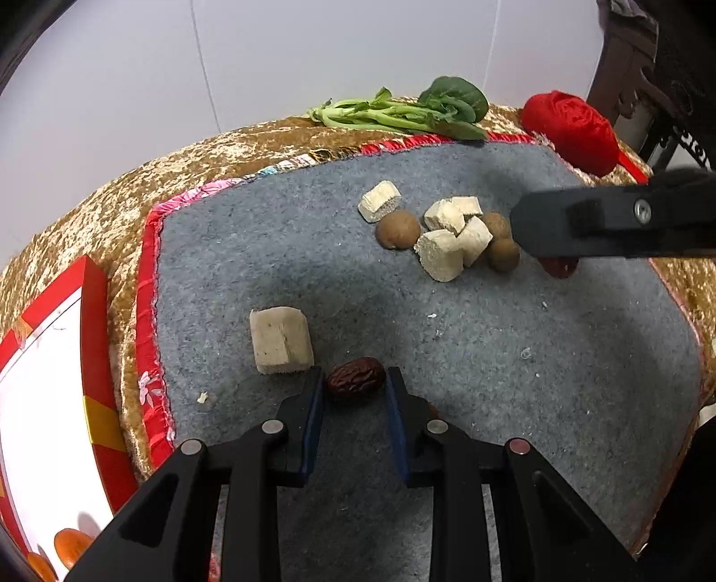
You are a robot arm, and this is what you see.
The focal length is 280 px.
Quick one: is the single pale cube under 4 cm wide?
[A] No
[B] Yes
B
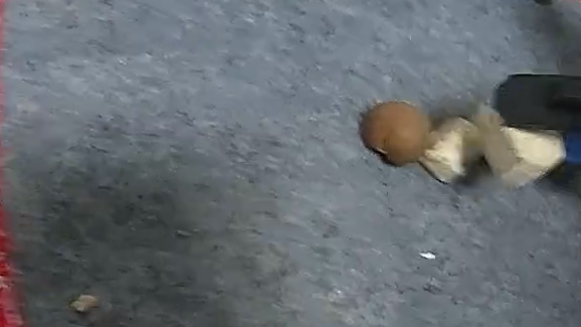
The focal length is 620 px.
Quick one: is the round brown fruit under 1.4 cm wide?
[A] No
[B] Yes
A
